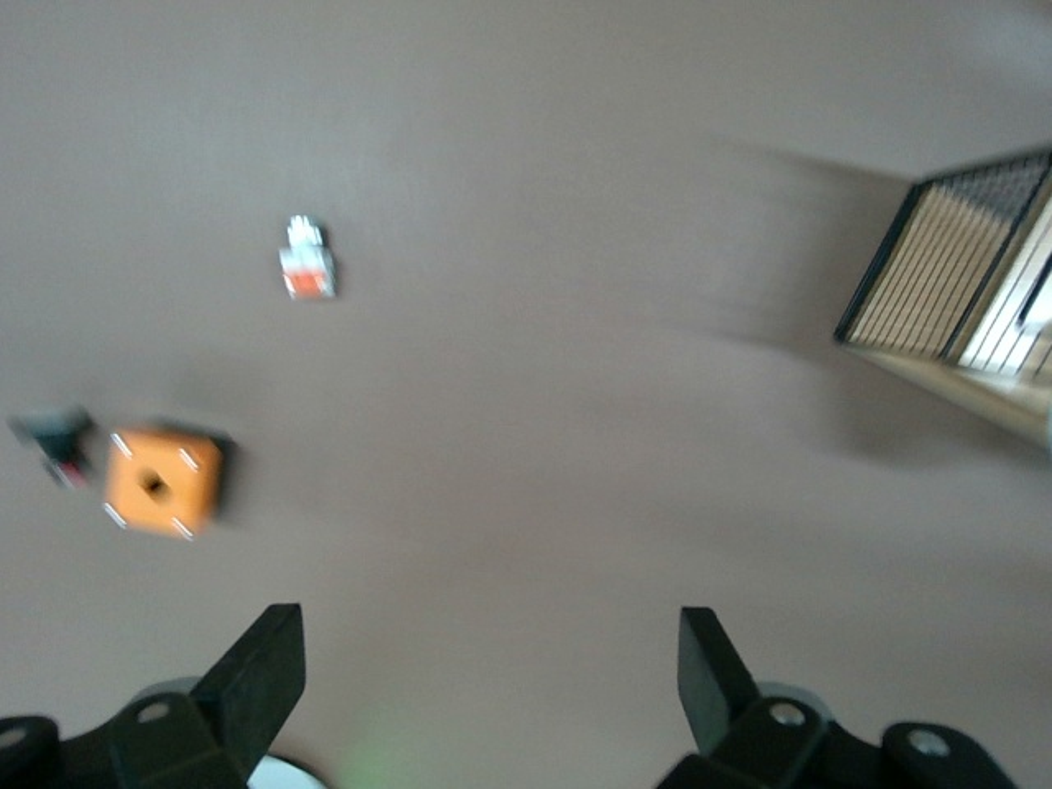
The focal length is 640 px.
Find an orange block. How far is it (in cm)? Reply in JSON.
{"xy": [161, 485], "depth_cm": 55.8}
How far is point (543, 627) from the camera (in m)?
0.647
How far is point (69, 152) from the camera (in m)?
0.552
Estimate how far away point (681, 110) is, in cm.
55.3
